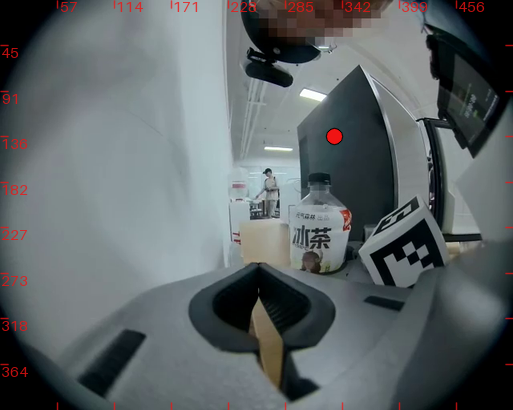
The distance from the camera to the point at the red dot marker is 267 mm.
